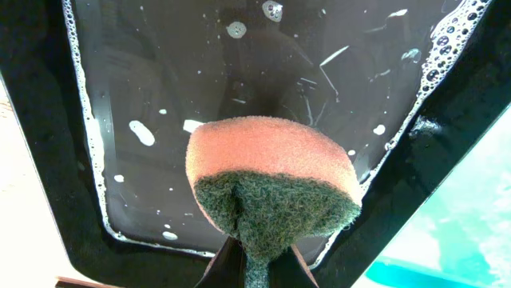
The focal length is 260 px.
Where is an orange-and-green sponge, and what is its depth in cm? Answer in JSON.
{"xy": [271, 173], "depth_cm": 6.5}
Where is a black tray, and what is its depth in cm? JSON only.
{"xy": [40, 160], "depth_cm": 12.5}
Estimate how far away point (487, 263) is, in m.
0.206
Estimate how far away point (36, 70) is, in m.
0.110
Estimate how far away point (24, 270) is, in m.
0.272
